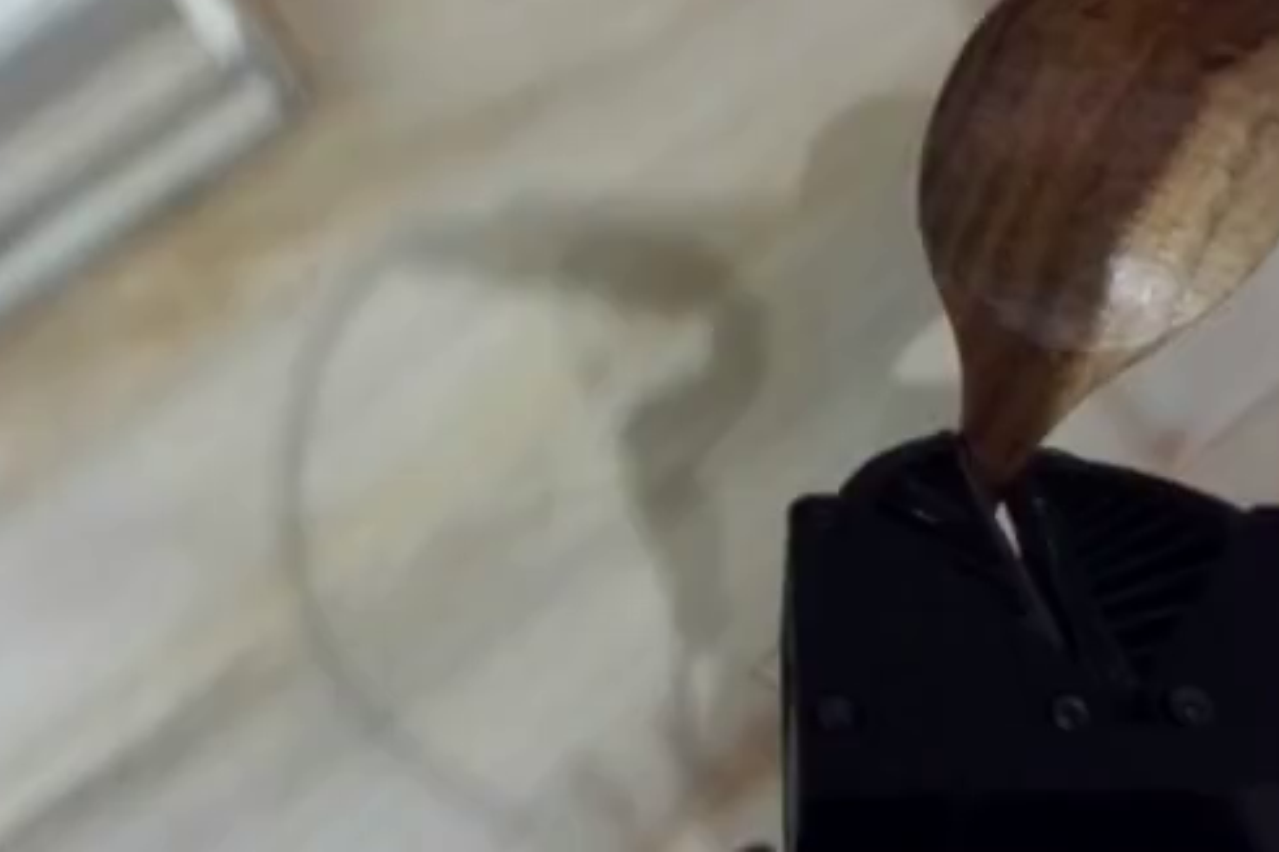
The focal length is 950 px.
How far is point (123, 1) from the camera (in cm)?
26.5
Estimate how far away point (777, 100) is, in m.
0.331
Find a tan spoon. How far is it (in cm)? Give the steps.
Pixel: (1137, 113)
Edge pixels: (971, 34), (1207, 309)
Size in the image = √((1207 − 971)² + (309 − 34)²) = 362 px
Physical size ≈ 7.0 cm
Distance from the camera = focal length × physical size ÷ size in the image = 950 × 7.0 ÷ 362 = 18.4 cm
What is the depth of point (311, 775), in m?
0.315
